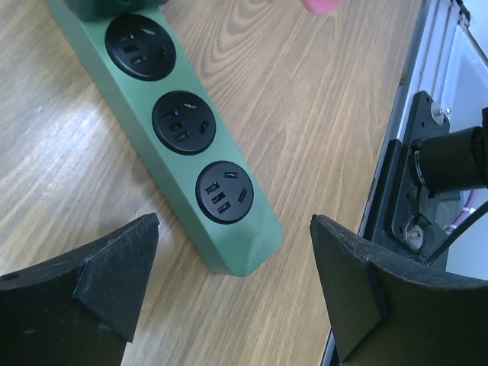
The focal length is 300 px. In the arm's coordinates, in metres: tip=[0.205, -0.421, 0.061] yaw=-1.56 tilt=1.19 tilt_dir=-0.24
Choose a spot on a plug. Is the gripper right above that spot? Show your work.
Plug: at (184, 120)
Spot straight below the gripper: (219, 223)
Offset right in the picture ≈ -0.023 m
Offset up in the picture ≈ 0.054 m
Picture right, in the arm's axes = (cos(yaw), sin(yaw)) = (cos(-1.56), sin(-1.56)) = (0.011, -1.000)
Picture up, in the arm's axes = (-sin(yaw), cos(yaw)) = (1.000, 0.011)
Move = offset right · picture right + offset up · picture up = -0.023 · (0.011, -1.000) + 0.054 · (1.000, 0.011) = (0.054, 0.024) m
Target = tip + move = (0.205, -0.421) + (0.054, 0.024) = (0.259, -0.397) m
Distance to move = √(0.054² + 0.024²) = 0.059 m
Lined up (within 0.02 m)? 0.059 ≥ 0.02, so no
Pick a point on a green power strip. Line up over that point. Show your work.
Green power strip: at (234, 247)
Spot straight below the gripper: (219, 223)
Offset right in the picture ≈ 0.012 m
Offset up in the picture ≈ -0.013 m
Picture right, in the arm's axes = (cos(yaw), sin(yaw)) = (cos(-1.56), sin(-1.56)) = (0.011, -1.000)
Picture up, in the arm's axes = (-sin(yaw), cos(yaw)) = (1.000, 0.011)
Move = offset right · picture right + offset up · picture up = 0.012 · (0.011, -1.000) + (-0.013) · (1.000, 0.011) = (-0.013, -0.012) m
Target = tip + move = (0.205, -0.421) + (-0.013, -0.012) = (0.192, -0.433) m
Distance to move = √((-0.013)² + (-0.012)²) = 0.018 m
Lined up already (within 0.02 m)? 0.018 < 0.02, so yes
